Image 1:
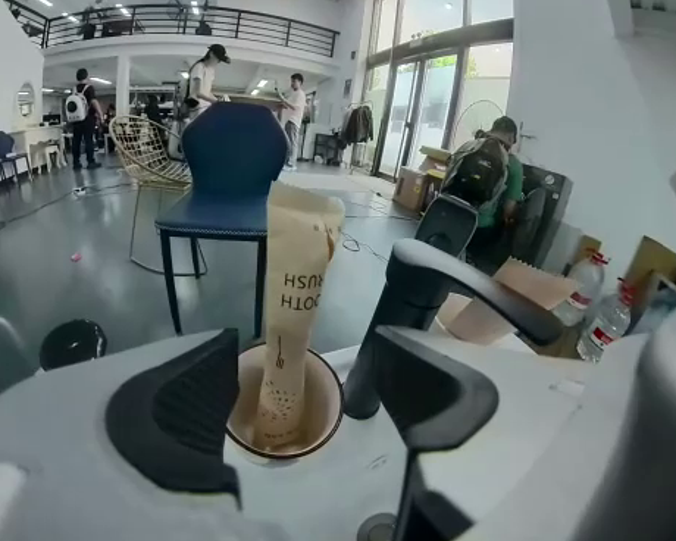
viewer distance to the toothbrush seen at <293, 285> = 112 mm.
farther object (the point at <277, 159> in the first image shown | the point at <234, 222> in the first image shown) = The point at <277, 159> in the first image shown.
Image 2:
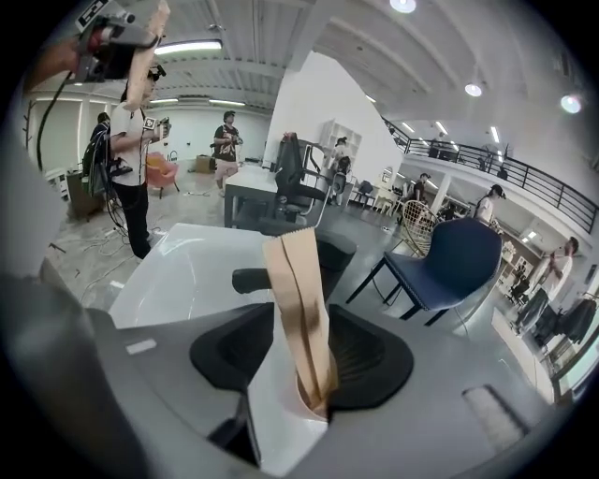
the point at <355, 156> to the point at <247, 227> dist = 3492 mm.
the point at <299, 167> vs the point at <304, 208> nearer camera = The point at <299, 167>.
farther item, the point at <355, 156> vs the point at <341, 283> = The point at <355, 156>.
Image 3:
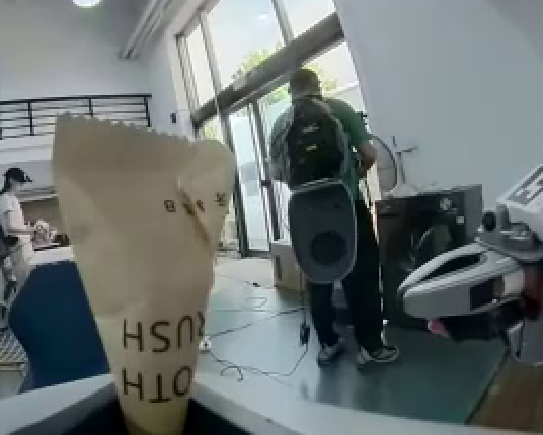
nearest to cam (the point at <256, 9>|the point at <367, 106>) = The point at <367, 106>.
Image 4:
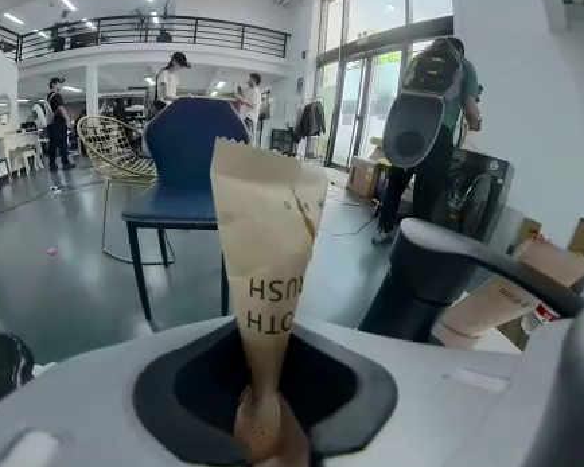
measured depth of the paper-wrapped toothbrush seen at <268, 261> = 71 mm.
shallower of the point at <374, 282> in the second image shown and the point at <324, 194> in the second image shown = The point at <374, 282> in the second image shown.
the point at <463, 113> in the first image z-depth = 2541 mm.
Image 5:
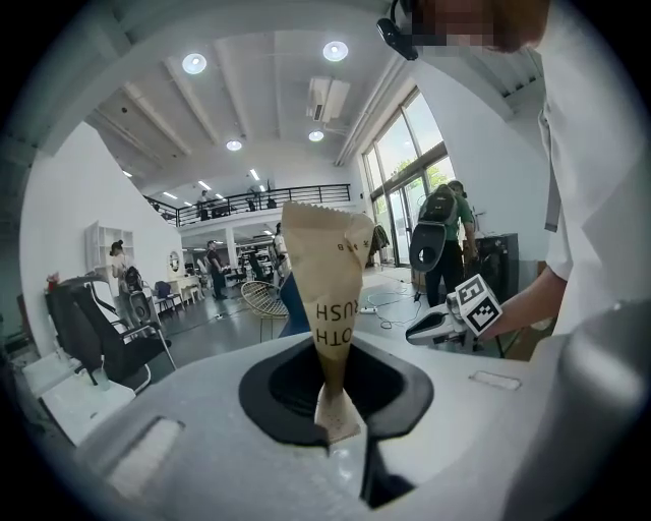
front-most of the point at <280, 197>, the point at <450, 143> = The point at <450, 143>.
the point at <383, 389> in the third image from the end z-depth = 1465 mm.
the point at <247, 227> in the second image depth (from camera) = 1189 mm.
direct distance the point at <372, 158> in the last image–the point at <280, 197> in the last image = 3996 mm.
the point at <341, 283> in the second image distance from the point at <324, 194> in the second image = 1072 mm.
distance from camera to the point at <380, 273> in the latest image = 4362 mm.
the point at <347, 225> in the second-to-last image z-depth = 1804 mm.
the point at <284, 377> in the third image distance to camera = 1633 mm.
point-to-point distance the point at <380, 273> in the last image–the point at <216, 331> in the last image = 4142 mm.
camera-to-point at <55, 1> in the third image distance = 4300 mm.
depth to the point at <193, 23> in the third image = 5255 mm.
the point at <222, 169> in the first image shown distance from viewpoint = 778 mm.
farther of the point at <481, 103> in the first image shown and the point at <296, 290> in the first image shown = The point at <481, 103> in the first image shown.
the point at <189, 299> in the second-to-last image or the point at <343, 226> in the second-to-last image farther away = The point at <343, 226> in the second-to-last image.
